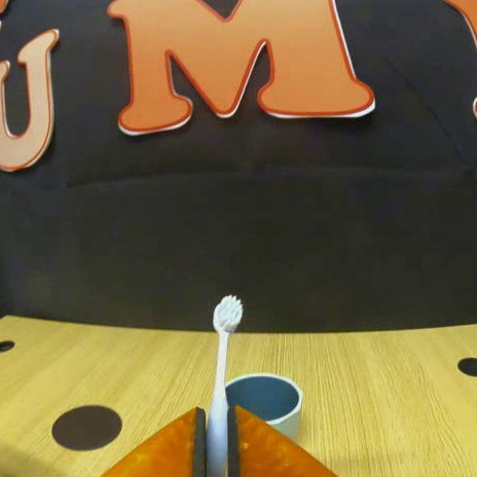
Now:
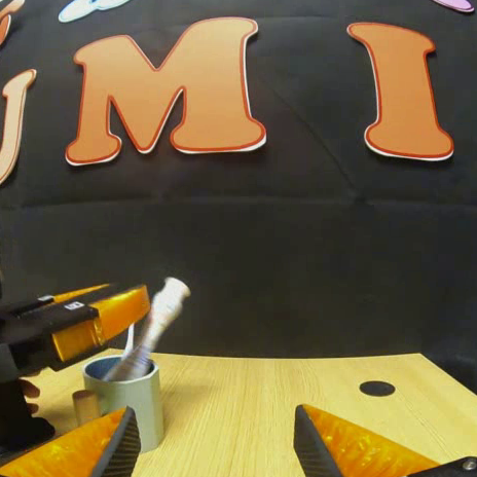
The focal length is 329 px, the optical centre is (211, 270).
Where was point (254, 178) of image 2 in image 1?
[358, 148]
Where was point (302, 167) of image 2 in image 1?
[410, 138]
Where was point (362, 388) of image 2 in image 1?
[460, 366]
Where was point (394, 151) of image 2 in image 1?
out of view
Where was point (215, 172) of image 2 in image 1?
[313, 141]
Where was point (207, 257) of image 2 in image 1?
[303, 233]
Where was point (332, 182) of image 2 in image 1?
[439, 156]
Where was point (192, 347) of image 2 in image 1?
[283, 324]
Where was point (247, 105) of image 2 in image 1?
[349, 64]
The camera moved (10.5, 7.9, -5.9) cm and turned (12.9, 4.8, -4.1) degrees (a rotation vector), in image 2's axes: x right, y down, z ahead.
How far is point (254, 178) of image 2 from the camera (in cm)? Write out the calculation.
Match in image 1: (358, 148)
Lens distortion: too large to triangulate
Depth ≈ 47.6 cm
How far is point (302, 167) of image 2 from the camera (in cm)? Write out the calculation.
Match in image 1: (410, 138)
Lens distortion: too large to triangulate
Depth ≈ 45.6 cm
